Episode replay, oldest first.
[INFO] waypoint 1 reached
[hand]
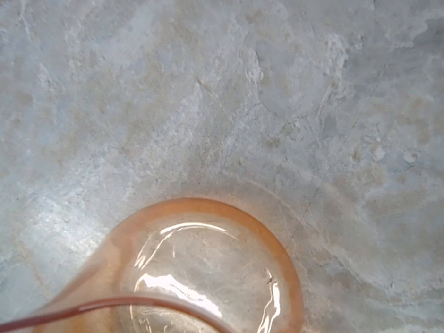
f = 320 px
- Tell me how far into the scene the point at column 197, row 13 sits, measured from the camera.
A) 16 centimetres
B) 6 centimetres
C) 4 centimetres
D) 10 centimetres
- A) 16 centimetres
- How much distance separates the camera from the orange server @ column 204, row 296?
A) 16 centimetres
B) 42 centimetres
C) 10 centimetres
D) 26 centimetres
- A) 16 centimetres
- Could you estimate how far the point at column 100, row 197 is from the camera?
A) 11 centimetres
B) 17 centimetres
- B) 17 centimetres
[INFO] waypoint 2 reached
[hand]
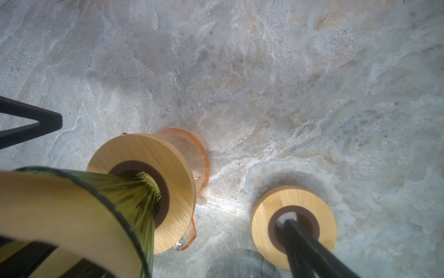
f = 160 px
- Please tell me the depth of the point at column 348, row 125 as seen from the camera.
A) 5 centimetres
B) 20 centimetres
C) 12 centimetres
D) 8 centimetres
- B) 20 centimetres
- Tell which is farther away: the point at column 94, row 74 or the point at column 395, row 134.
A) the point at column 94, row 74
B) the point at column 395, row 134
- A) the point at column 94, row 74
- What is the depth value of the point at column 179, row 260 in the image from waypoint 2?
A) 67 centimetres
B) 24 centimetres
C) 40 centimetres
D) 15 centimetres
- B) 24 centimetres
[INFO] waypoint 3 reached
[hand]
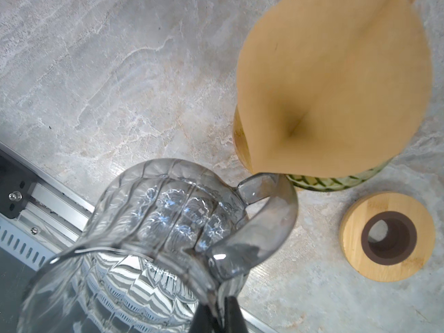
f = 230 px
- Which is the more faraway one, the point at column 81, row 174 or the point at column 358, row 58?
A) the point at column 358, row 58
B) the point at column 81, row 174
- B) the point at column 81, row 174
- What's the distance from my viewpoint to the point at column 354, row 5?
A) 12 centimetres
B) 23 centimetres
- A) 12 centimetres
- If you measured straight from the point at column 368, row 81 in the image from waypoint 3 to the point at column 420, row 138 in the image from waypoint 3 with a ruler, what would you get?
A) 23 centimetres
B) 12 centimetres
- A) 23 centimetres
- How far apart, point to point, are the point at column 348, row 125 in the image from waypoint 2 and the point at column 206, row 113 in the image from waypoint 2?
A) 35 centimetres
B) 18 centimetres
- B) 18 centimetres
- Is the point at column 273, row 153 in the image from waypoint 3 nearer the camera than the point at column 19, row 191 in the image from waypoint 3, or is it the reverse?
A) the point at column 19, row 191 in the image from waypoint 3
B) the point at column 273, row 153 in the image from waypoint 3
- B) the point at column 273, row 153 in the image from waypoint 3
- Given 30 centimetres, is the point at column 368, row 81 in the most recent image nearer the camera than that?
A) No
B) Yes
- B) Yes
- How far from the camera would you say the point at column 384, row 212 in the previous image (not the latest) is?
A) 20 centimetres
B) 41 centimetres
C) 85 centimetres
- A) 20 centimetres
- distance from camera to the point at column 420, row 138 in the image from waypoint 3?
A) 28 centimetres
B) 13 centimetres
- A) 28 centimetres
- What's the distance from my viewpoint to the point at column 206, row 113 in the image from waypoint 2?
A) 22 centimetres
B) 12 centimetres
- A) 22 centimetres
